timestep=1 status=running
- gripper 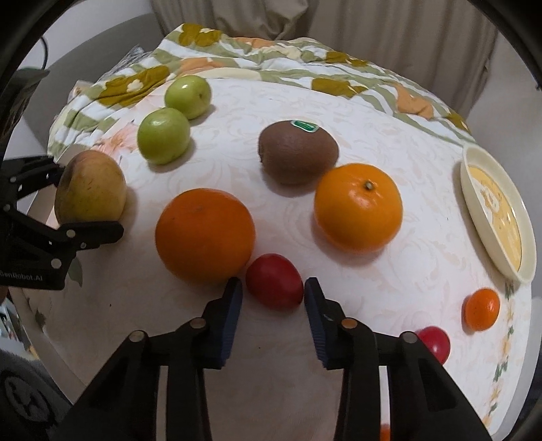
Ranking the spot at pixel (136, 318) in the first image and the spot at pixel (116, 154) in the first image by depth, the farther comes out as the spot at pixel (116, 154) in the first image.
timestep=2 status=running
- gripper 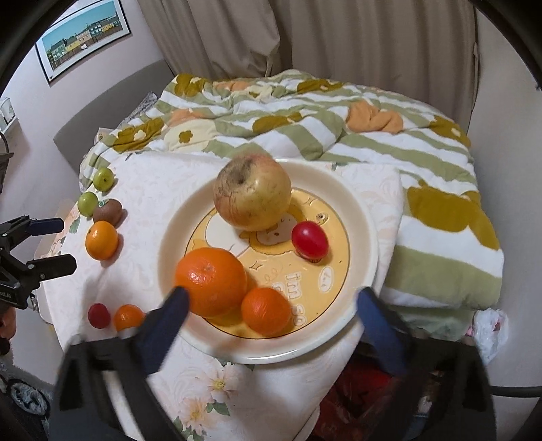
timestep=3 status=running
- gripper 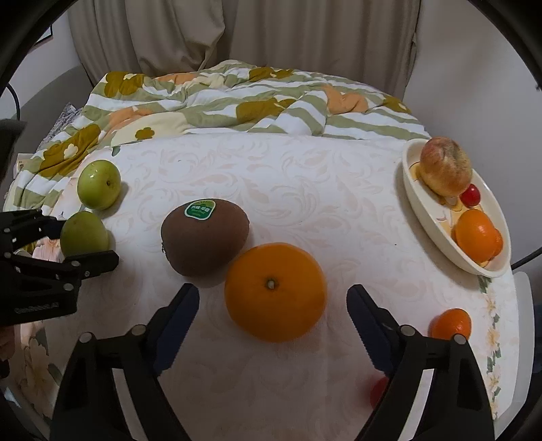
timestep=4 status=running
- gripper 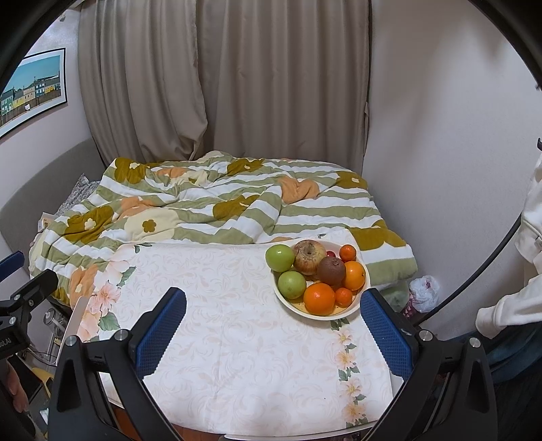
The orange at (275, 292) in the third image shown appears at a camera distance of 9.6cm.
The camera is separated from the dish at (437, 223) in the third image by 13.4cm.
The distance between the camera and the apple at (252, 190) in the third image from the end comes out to 15.9cm.
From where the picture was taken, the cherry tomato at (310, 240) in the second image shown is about 16.4cm away.
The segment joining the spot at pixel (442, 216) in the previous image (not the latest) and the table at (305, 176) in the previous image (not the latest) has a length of 16.6cm.
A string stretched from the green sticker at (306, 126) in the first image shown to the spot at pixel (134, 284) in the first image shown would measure 16.7cm.
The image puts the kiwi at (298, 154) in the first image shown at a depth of 13.0cm.
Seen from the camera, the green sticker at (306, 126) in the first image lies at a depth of 13.1cm.
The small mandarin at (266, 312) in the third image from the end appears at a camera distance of 13.1cm.
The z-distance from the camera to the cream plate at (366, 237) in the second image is 15.4cm.
